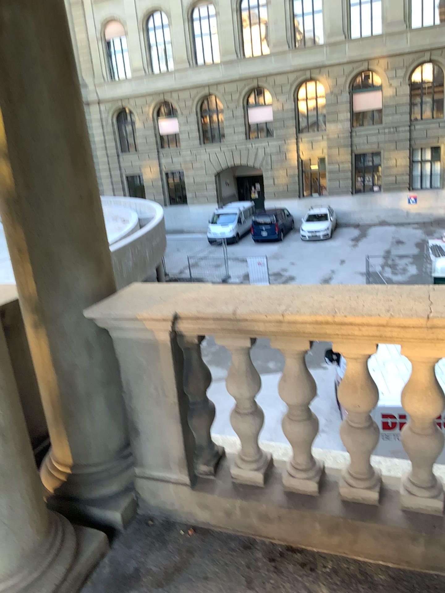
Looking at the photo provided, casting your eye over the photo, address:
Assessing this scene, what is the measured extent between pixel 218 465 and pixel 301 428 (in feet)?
1.52

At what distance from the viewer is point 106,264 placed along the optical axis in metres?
2.15

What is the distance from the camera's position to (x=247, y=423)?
2.01 meters

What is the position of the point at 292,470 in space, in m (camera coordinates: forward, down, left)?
(1.99, 0.73, -0.29)

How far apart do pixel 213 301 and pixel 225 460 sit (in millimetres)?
775

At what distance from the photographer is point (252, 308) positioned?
5.86 ft

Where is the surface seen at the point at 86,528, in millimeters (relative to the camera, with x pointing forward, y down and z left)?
(2057, 996, 567)

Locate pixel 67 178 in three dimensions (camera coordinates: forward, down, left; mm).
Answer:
(1938, -440, 607)

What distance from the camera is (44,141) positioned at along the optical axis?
1869 mm

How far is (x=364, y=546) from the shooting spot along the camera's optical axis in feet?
6.10

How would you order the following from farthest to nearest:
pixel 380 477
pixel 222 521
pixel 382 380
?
pixel 222 521 → pixel 380 477 → pixel 382 380

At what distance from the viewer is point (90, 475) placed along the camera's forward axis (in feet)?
7.31

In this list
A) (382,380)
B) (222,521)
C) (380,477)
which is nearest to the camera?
(382,380)

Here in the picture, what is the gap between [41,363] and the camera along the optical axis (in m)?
2.20

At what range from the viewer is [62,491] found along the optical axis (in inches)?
87.1

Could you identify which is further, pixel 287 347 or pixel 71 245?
pixel 71 245

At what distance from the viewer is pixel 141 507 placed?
2.24 metres

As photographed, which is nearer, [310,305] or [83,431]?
[310,305]

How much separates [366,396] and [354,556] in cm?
64

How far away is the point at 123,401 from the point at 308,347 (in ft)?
2.90

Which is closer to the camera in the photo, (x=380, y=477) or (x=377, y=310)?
(x=377, y=310)

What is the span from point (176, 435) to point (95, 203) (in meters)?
1.03

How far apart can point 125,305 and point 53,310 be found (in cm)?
32
